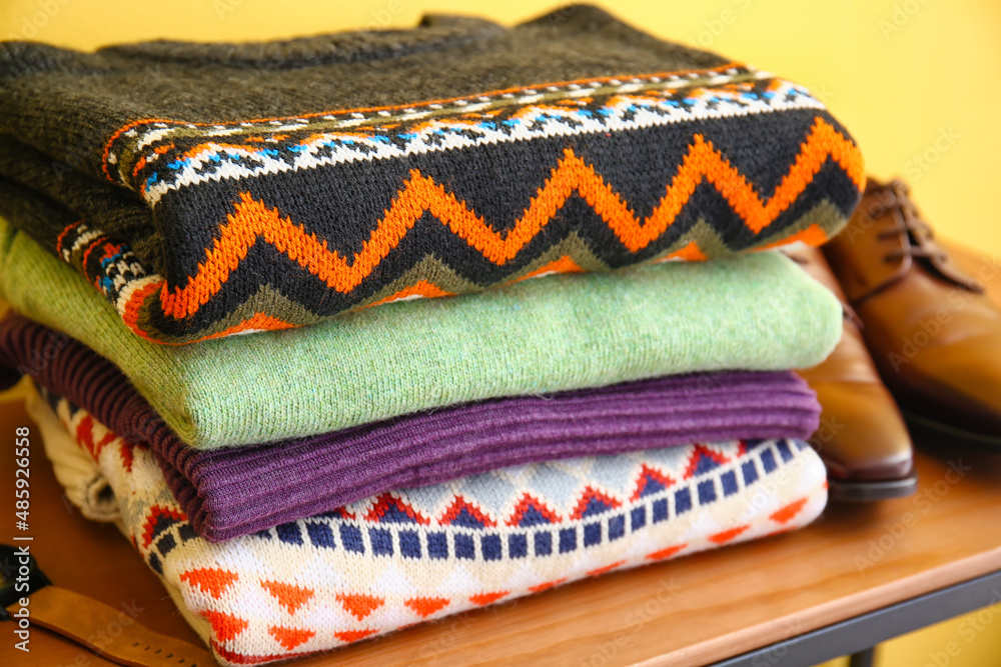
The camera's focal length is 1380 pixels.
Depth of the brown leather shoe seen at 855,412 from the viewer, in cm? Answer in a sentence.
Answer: The camera is separated from the brown leather shoe seen at 855,412 by 80.8cm.
